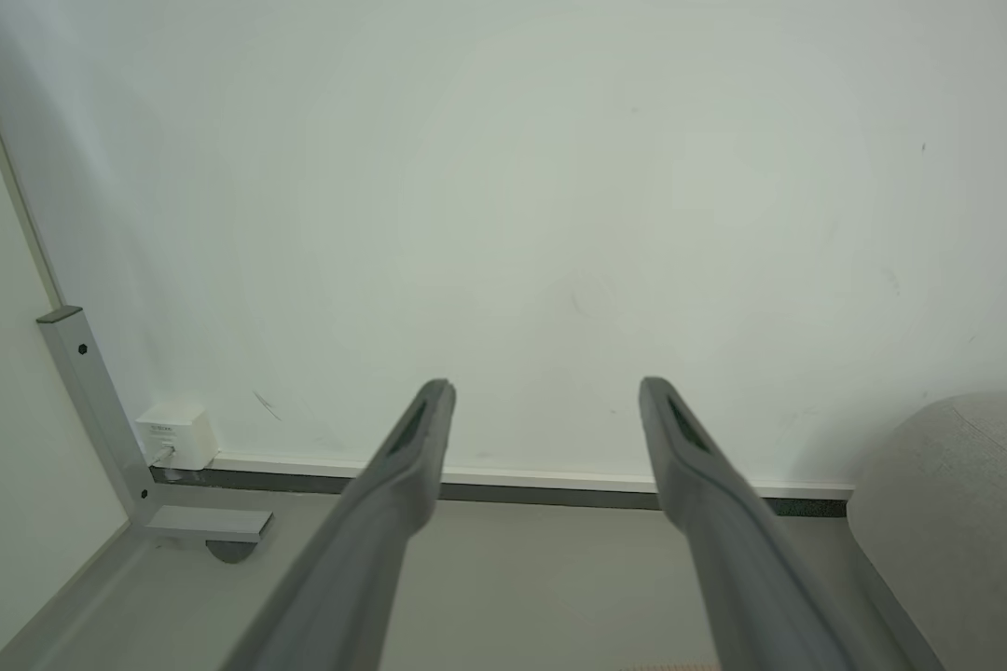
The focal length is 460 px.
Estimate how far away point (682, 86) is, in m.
0.511
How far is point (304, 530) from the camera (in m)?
0.712
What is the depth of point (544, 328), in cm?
64.6
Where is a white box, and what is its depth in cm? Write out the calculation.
Pixel: (172, 425)
Edges: (168, 402), (186, 469)
Size in pixels = √((186 − 168)² + (469 − 402)²) = 69 px
True size ≈ 10.9 cm
Distance from the camera = focal length × true size / size in pixels = 460 × 10.9 / 69 = 72.7 cm
